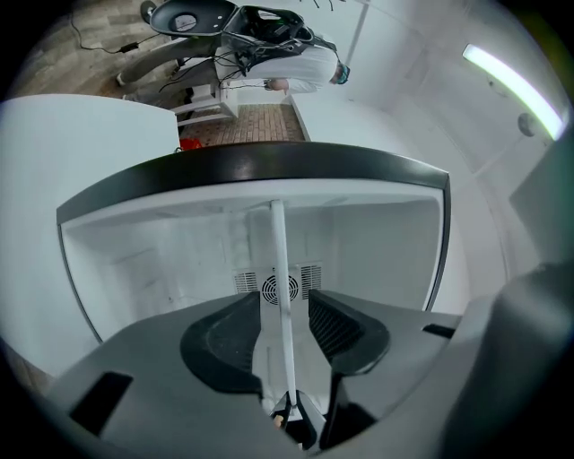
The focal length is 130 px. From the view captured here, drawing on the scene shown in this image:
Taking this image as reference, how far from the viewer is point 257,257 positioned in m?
0.28

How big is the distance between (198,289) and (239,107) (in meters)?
2.12

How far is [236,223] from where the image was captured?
26.2 centimetres

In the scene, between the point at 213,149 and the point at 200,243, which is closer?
the point at 213,149

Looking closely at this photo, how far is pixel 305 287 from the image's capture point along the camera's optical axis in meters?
0.30

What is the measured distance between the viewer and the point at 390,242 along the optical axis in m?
0.14

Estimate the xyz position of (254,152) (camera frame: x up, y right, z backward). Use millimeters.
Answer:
(35, -15, -57)

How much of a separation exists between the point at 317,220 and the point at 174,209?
9.91 inches

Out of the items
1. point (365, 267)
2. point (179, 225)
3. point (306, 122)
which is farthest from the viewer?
point (306, 122)

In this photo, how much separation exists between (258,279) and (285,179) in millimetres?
267

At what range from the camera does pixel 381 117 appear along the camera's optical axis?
144.3 centimetres

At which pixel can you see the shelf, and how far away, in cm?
(279, 259), 8.5 cm

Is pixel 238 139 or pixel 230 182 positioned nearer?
pixel 230 182

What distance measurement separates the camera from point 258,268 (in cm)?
28.0

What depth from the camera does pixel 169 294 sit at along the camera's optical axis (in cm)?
22.8

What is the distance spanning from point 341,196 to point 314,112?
1707mm

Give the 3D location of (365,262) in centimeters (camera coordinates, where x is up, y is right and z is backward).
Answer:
(-5.1, 11.7, -18.2)

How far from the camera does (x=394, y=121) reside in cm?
149.2
